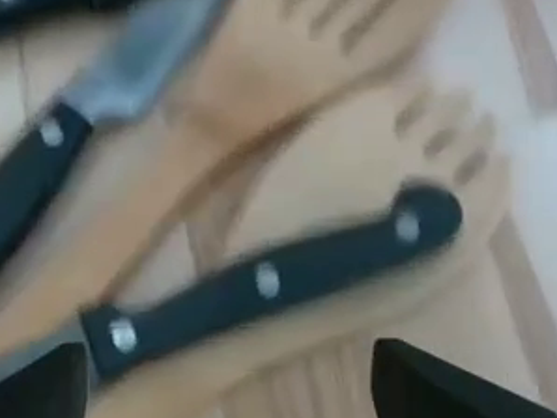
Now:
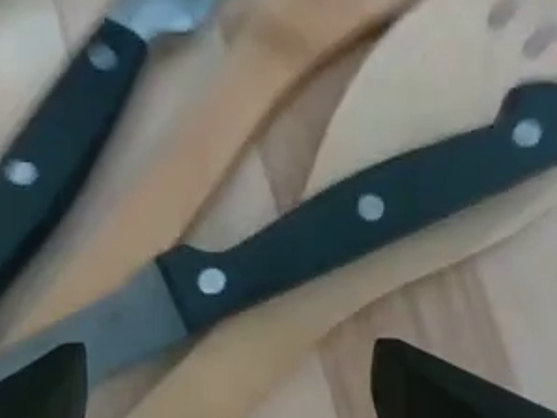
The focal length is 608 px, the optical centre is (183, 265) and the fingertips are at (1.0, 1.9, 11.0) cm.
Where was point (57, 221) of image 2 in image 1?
out of view
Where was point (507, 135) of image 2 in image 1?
[392, 223]
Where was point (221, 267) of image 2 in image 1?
[133, 325]
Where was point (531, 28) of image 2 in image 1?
[430, 134]
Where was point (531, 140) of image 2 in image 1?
[412, 229]
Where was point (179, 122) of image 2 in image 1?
[112, 194]
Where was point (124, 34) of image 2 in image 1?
[72, 115]
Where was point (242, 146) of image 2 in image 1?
[168, 217]
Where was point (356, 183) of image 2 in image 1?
[264, 257]
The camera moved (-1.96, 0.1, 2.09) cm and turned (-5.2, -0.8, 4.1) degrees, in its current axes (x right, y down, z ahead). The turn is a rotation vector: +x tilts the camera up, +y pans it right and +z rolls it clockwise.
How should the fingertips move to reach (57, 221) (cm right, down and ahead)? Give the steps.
Match in image 1: out of view, so can't triangulate
Depth ≈ 15.5 cm
Right of the camera = (x − centre x) × depth / focal length = (57 − 183) × 15.5 / 608 = -3.2 cm
Down from the camera = (y − centre y) × depth / focal length = (221 − 265) × 15.5 / 608 = -1.1 cm
From the fingertips = (right, down, depth) − fingertips = (-3.2, -1.1, 15.5) − (1.0, 1.9, 11.0) = (-4.2, -3.0, 4.5) cm
Between the fingers? no
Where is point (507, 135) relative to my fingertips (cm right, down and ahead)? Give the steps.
Match in image 1: (392, 223)
Lens distortion: small
With the camera's turn undone = (392, 223) rotated by (5.2, 0.8, -4.1) degrees = (398, 151)
Shift in x = 398 − 507 = -109 px
Pixels from centre = 398 − 183 = 215 px
Depth = (focal length × move right − pixels from centre × move ahead) / shift = (608 × (-1.96) − 215 × 2.09) / (-109) = (-1191.68 − 449.35) / (-109) = -1641.03 / (-109) = 15.1 cm
Right of the camera = (x − centre x) × depth / focal length = (507 − 183) × 15.1 / 608 = 8.0 cm
Down from the camera = (y − centre y) × depth / focal length = (135 − 265) × 15.1 / 608 = -3.2 cm
From the fingertips = (right, down, depth) − fingertips = (8.0, -3.2, 15.1) − (1.0, 1.9, 11.0) = (7.0, -5.1, 4.1) cm
Between the fingers? no
